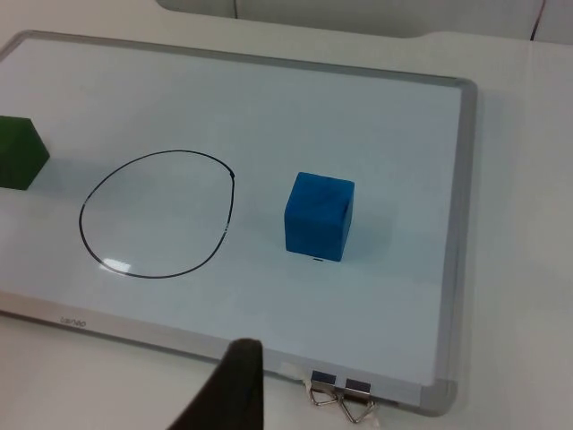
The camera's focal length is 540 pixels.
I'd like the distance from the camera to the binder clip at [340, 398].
38.2cm
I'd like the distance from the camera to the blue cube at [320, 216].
42.2cm
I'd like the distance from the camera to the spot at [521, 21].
66.3cm
